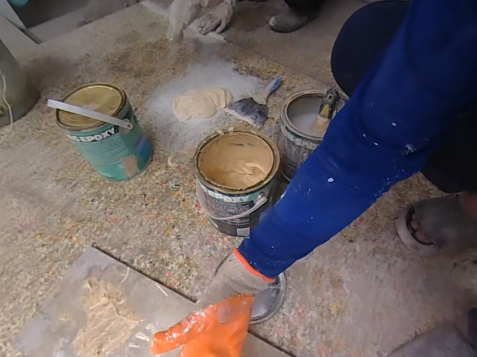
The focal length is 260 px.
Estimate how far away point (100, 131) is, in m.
0.590
